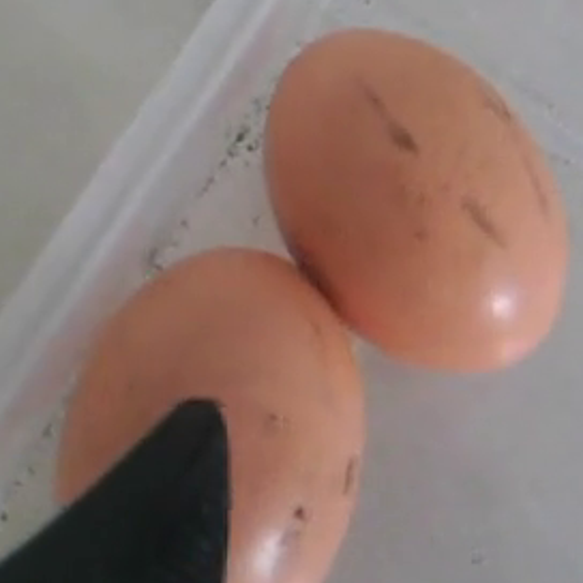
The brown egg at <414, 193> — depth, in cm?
14.6 centimeters

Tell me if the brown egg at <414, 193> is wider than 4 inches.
No

